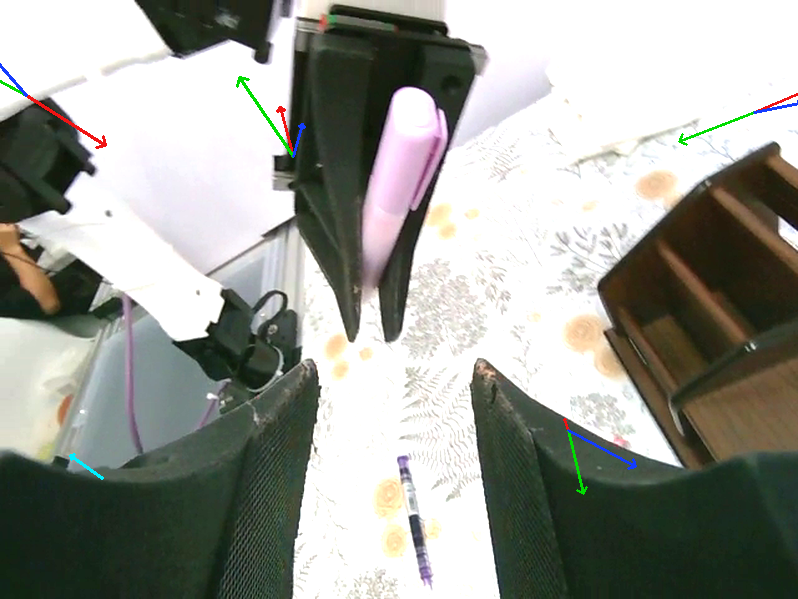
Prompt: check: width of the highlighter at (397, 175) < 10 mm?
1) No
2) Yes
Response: 1

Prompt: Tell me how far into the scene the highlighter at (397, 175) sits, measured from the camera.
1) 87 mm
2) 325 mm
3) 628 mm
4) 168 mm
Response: 4

